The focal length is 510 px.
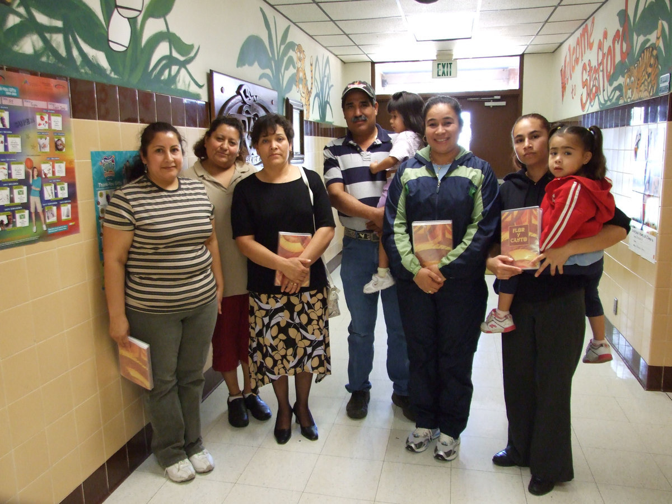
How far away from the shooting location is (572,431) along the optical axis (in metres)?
2.43

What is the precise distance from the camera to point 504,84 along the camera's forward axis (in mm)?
6375

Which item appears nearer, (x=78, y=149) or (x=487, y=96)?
(x=78, y=149)

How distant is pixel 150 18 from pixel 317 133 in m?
3.08

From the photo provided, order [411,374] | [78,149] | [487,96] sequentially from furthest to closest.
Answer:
[487,96] > [411,374] > [78,149]

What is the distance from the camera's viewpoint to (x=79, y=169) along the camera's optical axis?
181 cm

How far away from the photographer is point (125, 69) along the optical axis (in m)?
2.09

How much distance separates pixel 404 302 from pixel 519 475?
84 centimetres

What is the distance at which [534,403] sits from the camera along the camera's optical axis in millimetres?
1998

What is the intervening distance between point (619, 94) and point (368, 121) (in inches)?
81.9

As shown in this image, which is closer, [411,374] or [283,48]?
[411,374]

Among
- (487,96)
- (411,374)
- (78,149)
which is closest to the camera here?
(78,149)

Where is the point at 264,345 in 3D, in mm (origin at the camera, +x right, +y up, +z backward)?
(-322, -419, -2283)

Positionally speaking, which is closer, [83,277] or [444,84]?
[83,277]

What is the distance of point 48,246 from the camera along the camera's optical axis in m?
1.68

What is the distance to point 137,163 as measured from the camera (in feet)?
6.78

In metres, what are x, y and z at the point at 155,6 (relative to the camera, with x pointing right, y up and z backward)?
(-0.82, 1.11, -2.31)

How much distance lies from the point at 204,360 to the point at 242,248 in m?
0.51

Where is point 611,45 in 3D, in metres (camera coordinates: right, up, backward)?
(2.00, 1.50, -3.71)

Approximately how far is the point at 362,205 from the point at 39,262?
1.31 m

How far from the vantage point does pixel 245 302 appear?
8.27 ft

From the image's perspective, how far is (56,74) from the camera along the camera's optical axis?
171 centimetres

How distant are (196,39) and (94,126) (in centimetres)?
107
